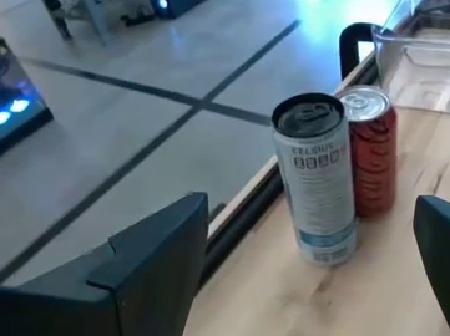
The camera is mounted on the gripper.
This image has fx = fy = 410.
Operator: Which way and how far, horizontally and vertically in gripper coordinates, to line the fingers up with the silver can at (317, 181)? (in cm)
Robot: 1.9 cm right and 7.3 cm down
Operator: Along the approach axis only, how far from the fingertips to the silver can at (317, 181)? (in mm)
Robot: 178 mm
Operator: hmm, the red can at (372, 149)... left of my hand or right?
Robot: Right
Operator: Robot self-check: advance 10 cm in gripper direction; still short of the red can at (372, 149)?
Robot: Yes
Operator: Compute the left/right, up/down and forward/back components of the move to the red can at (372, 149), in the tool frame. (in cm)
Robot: 7.1 cm right, 6.8 cm down and 23.1 cm forward
